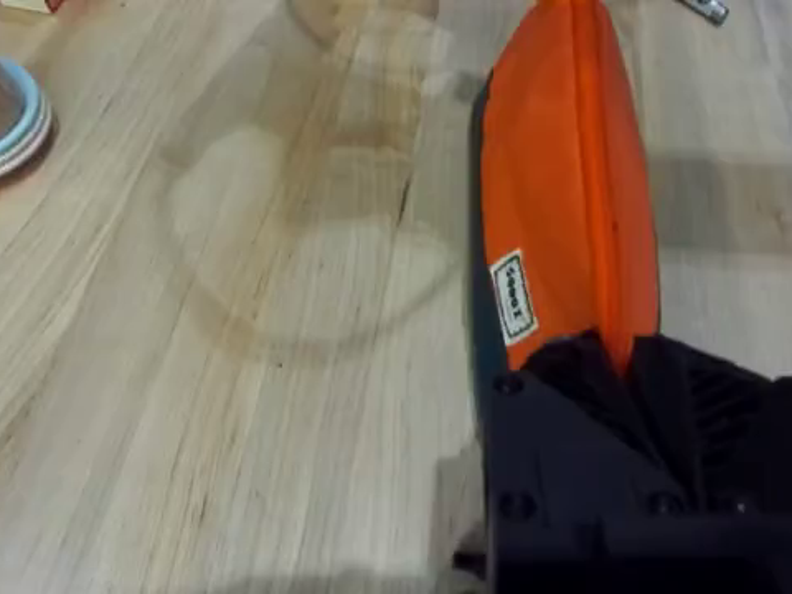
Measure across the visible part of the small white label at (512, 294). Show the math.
Physical size ≈ 3.3 cm
Edges: (504, 256), (522, 340)
Apparent size = √((522 − 504)² + (340 − 256)²) = 86 px
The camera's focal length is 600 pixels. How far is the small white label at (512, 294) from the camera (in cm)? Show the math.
Distance from the camera = focal length × physical size ÷ apparent size = 600 × 3.3 ÷ 86 = 23.0 cm
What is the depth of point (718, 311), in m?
0.31
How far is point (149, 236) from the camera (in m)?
0.29
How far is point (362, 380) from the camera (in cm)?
27.0
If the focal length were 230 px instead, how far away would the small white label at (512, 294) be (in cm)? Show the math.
Distance from the camera = focal length × physical size ÷ apparent size = 230 × 3.3 ÷ 86 = 8.8 cm
